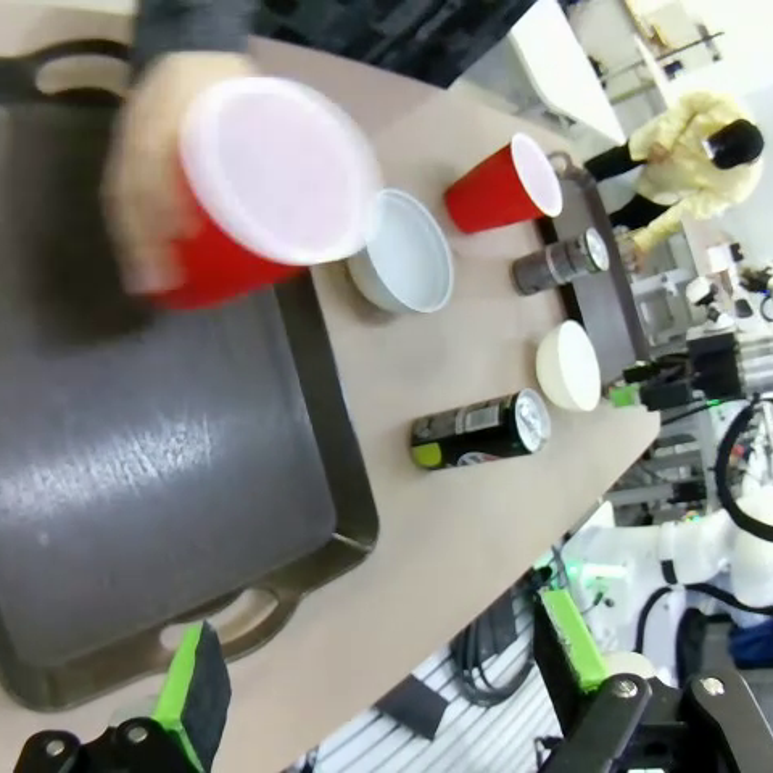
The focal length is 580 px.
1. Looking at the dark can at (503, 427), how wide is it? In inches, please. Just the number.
1.9
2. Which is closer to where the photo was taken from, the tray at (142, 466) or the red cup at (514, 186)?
tray
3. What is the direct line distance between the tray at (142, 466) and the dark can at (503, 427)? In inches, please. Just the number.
10.4
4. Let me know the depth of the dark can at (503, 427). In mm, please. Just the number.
436
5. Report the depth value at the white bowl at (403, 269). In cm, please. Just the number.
56.0
